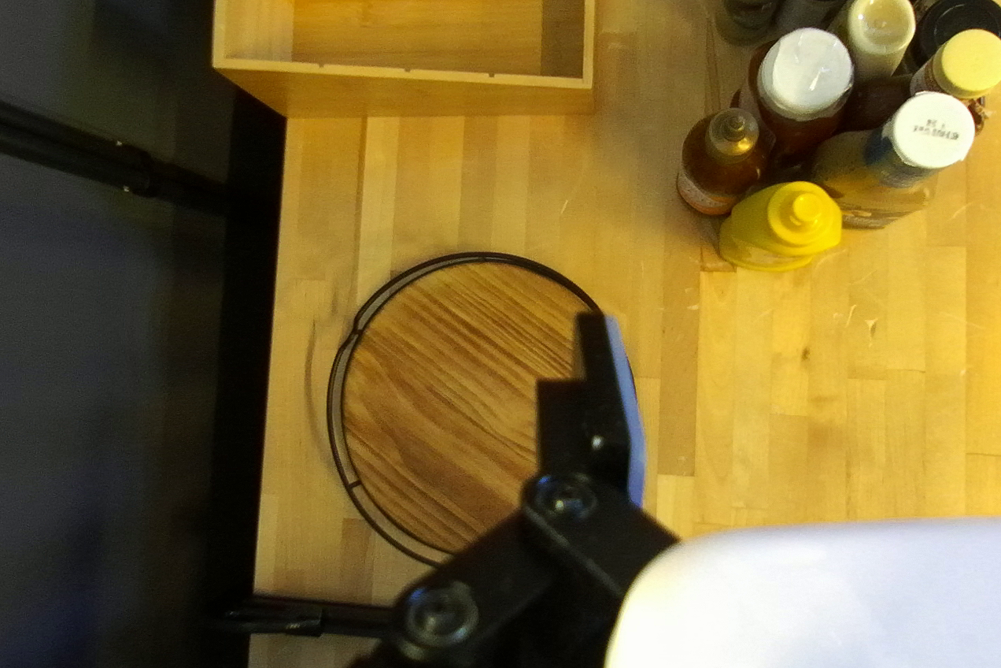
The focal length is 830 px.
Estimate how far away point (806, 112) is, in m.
0.51
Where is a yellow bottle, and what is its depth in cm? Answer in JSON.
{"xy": [782, 224], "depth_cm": 51.7}
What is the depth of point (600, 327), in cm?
13.5
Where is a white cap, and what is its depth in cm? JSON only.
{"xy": [808, 65], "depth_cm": 51.1}
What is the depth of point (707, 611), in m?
0.07
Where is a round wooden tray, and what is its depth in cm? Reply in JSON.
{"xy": [462, 334], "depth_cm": 65.4}
